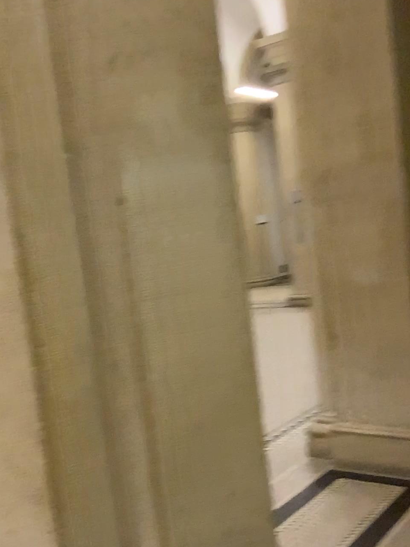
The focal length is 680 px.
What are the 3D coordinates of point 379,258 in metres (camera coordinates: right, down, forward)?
(0.98, -0.08, 3.88)

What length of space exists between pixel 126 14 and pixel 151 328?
80 cm

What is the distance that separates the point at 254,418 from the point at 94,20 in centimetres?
123

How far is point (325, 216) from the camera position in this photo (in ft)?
13.3

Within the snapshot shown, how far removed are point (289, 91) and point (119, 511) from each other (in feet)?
9.97

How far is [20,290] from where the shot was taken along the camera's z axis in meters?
1.66

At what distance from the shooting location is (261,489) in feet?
7.02

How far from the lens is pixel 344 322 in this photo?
4.04m

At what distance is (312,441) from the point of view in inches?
169

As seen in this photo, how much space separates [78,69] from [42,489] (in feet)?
3.45

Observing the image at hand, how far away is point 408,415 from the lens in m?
3.91

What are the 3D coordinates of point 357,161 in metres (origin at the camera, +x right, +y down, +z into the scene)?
(0.85, -0.62, 3.89)

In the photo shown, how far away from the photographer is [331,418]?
419 cm

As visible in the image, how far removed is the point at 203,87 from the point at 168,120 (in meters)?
0.21

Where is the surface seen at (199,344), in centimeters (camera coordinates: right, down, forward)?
(-1, 20, 192)

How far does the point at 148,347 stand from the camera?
1746mm

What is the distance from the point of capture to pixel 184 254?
1893 mm

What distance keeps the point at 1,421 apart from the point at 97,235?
1.81 feet
